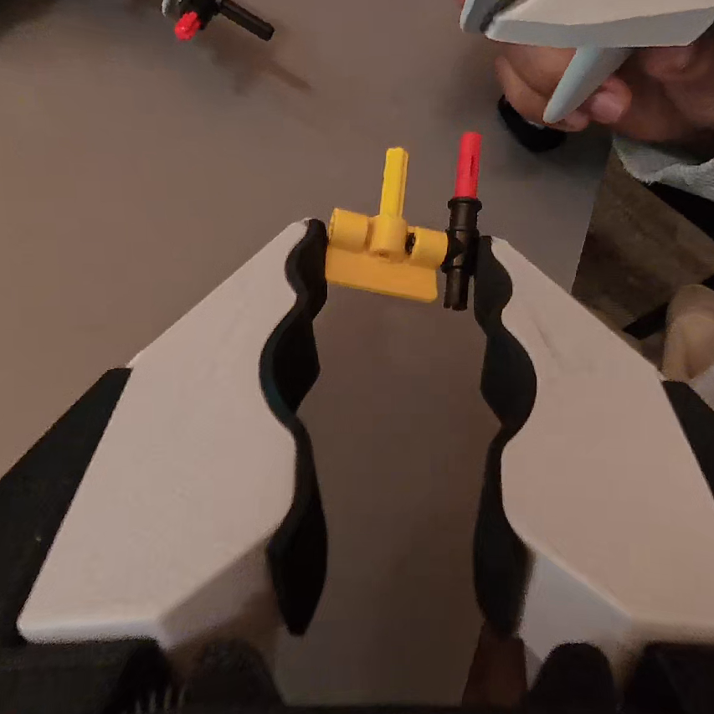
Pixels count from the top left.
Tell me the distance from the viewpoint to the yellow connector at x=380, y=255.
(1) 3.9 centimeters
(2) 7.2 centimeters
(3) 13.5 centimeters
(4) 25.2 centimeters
3
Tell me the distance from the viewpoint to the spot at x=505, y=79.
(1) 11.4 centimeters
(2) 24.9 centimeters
2
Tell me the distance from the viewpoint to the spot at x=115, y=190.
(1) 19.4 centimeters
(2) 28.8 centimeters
1
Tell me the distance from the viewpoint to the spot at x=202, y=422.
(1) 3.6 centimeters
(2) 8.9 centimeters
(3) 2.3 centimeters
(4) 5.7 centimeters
2
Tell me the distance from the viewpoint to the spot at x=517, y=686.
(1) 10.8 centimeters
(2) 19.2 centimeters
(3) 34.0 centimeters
2
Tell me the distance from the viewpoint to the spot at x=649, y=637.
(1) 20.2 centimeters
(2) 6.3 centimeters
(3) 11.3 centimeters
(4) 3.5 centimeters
2
